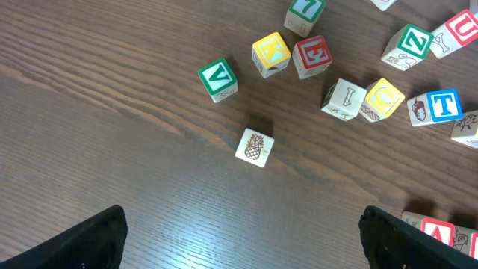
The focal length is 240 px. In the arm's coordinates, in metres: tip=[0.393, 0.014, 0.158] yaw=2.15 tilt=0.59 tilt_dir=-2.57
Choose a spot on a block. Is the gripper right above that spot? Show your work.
Block: at (271, 53)
Where the gripper would land: (239, 187)
Gap right in the image ≈ 0.030 m
Gap up in the image ≈ 0.134 m
Image right, in the arm's axes = (cos(yaw), sin(yaw)) = (cos(2.15), sin(2.15)) = (-0.547, 0.837)
Image up, in the arm's axes = (-sin(yaw), cos(yaw)) = (-0.837, -0.547)
Move = gap right × image right + gap up × image up = 0.030 × (-0.547, 0.837) + 0.134 × (-0.837, -0.547) = (-0.129, -0.048) m
Target = tip + move = (0.393, 0.014) + (-0.129, -0.048) = (0.264, -0.034) m
Length of the move = √((-0.129)² + (-0.048)²) = 0.138 m
Lined up (within 0.02 m)? 0.138 ≥ 0.02, so no
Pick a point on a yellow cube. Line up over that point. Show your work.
Yellow cube: at (384, 98)
Where the gripper would land: (239, 187)
Gap right in the image ≈ 0.141 m
Gap up in the image ≈ 0.089 m
Image right, in the arm's axes = (cos(yaw), sin(yaw)) = (cos(2.15), sin(2.15)) = (-0.547, 0.837)
Image up, in the arm's axes = (-sin(yaw), cos(yaw)) = (-0.837, -0.547)
Move = gap right × image right + gap up × image up = 0.141 × (-0.547, 0.837) + 0.089 × (-0.837, -0.547) = (-0.152, 0.069) m
Target = tip + move = (0.393, 0.014) + (-0.152, 0.069) = (0.241, 0.083) m
Length of the move = √((-0.152)² + 0.069²) = 0.167 m
Lined up before the move (within 0.02 m)? 0.167 ≥ 0.02, so no
